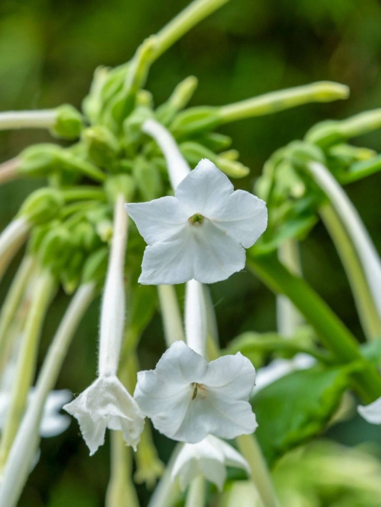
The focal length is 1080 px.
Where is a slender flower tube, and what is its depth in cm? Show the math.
Position in the image: (108, 387)
Opposite edges: (92, 454), (120, 194)
Apparent span = sqrt((120 - 92)^2 + (454 - 194)^2) = 262 px
Actual span: about 6.4 cm
Distance = focal length * actual span / apparent span = 1080 * 6.4 / 262 = 26.4 cm
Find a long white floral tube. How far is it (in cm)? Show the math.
Position in the image: (113, 298)
Opposite edges: (107, 374), (121, 194)
Apparent span = sqrt((121 - 107)^2 + (374 - 194)^2) = 181 px
Actual span: about 4.8 cm
Distance = focal length * actual span / apparent span = 1080 * 4.8 / 181 = 28.6 cm
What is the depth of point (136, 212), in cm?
25.1
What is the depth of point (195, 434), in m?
0.255
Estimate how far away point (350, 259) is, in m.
0.376
